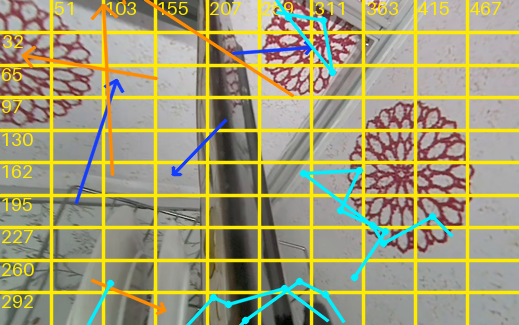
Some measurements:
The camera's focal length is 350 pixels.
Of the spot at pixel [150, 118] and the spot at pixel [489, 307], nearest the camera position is the spot at pixel [489, 307].
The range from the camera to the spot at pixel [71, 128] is 20.2 inches.
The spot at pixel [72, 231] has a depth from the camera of 20.1 inches.
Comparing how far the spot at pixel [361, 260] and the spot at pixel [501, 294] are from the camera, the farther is the spot at pixel [361, 260].
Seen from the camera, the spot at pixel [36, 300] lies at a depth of 17.2 inches.
